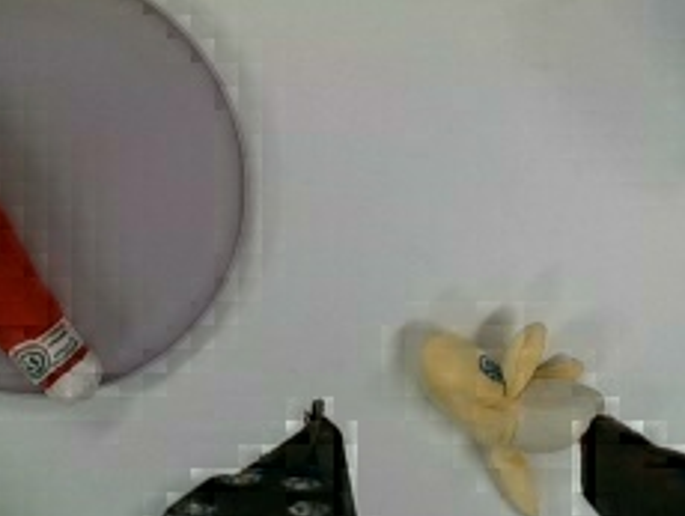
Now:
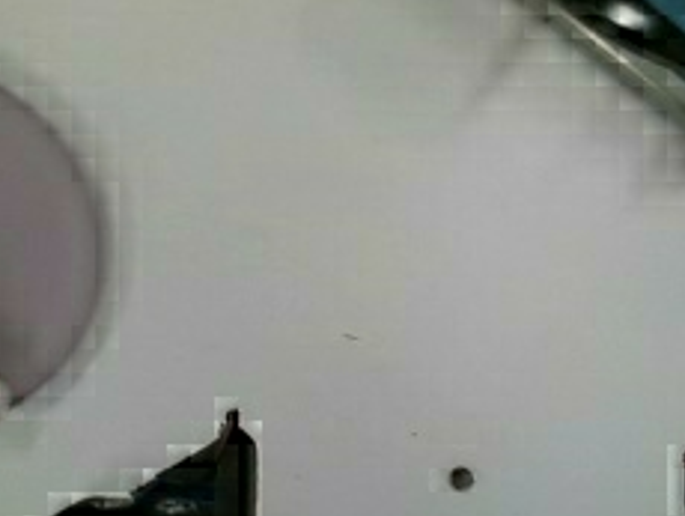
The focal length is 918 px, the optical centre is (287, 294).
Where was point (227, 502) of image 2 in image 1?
on the gripper
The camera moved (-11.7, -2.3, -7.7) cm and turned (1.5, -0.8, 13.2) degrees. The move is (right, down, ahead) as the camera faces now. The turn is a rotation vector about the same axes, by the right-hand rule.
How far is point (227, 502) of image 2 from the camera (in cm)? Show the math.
Match in image 1: it moves with the camera, so can't triangulate
Depth by eye: about 12.5 cm
